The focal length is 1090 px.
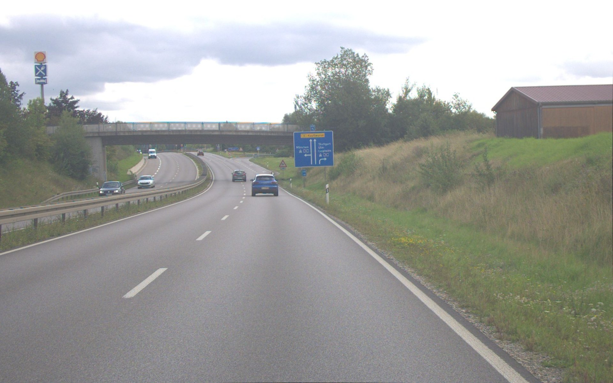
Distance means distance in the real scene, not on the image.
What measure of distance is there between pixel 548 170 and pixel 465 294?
18.8m

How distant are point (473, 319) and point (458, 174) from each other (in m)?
31.3

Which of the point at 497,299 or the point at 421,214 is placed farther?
the point at 421,214

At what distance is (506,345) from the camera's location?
33.2 ft

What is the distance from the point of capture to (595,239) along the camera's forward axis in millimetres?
20548

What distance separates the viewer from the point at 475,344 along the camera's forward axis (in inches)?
389

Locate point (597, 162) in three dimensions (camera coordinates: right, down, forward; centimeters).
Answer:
(750, -64, 2803)

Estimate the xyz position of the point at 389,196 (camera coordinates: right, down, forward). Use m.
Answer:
(4.49, 0.45, 58.00)

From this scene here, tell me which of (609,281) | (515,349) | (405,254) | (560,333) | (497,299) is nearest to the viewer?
(515,349)

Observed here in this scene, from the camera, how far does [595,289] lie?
16052 millimetres

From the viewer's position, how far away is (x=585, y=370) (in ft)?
27.7

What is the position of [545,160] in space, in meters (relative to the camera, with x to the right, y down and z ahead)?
(7.77, -0.89, 35.27)

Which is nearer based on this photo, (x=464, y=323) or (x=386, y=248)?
(x=464, y=323)

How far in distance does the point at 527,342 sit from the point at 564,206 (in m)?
15.5

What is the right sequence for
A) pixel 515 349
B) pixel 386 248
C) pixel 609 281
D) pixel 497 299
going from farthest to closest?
1. pixel 386 248
2. pixel 609 281
3. pixel 497 299
4. pixel 515 349

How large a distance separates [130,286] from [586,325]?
619 cm

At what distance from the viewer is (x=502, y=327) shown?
10844 millimetres

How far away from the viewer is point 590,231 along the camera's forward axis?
70.2ft

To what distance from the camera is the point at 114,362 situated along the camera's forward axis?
29.3 ft

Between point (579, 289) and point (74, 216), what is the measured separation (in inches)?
839

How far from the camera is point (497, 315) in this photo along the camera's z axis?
12.0 meters

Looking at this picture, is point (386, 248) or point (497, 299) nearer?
point (497, 299)

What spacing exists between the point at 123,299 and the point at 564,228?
1269 centimetres
